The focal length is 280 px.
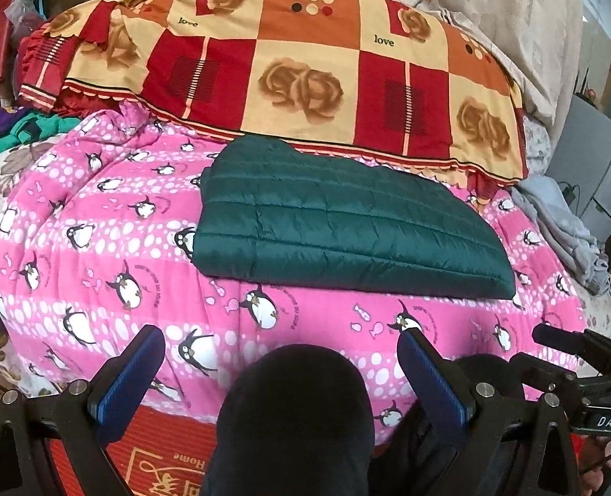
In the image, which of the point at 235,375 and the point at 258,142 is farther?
the point at 258,142

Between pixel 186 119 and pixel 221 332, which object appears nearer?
pixel 221 332

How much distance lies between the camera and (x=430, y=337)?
1.066 feet

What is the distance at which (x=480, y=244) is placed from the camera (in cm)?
33.3

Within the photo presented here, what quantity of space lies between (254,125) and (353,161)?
0.319 metres

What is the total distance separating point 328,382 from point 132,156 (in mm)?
581

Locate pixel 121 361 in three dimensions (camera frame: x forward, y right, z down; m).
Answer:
(0.074, -0.062, 0.039)

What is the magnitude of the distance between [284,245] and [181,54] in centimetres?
62.3

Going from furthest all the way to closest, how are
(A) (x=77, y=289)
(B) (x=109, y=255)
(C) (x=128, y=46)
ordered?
(C) (x=128, y=46)
(B) (x=109, y=255)
(A) (x=77, y=289)

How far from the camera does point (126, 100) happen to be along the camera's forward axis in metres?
0.451

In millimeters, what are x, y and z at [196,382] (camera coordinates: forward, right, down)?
(273, -120, 152)

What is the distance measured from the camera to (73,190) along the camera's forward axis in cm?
36.2

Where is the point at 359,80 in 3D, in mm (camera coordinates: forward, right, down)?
(598, 143, -417)

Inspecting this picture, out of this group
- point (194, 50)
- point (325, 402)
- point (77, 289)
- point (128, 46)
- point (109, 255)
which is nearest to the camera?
point (325, 402)

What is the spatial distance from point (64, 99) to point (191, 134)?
328 millimetres

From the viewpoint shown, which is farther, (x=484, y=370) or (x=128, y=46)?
(x=128, y=46)

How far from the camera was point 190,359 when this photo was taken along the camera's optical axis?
268 millimetres

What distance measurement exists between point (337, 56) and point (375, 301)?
0.596m

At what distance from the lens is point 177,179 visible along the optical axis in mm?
438

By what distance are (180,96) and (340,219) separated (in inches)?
20.75

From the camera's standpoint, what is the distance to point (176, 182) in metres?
0.428

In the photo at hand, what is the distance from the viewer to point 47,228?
289mm

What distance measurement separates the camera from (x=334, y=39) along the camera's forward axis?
566 mm
